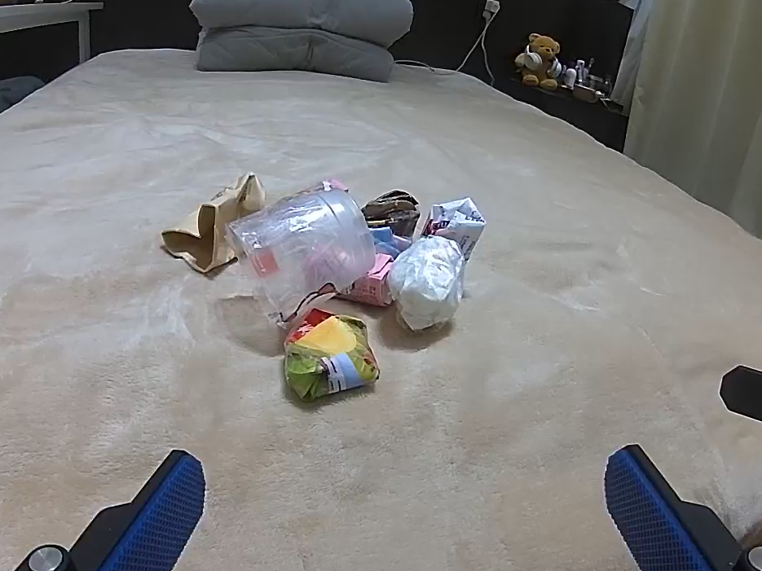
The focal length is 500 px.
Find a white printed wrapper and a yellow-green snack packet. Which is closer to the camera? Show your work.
White printed wrapper: at (460, 220), depth ≈ 35.0 cm
Yellow-green snack packet: at (329, 359), depth ≈ 25.7 cm
Compare the depths: 25.7 < 35.0
Closer to the camera: yellow-green snack packet
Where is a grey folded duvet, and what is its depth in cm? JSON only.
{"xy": [301, 17], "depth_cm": 129.1}
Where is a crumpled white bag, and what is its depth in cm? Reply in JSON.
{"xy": [427, 282], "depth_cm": 30.3}
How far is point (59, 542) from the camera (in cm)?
16.6
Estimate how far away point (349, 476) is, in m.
0.24
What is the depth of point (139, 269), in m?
0.33
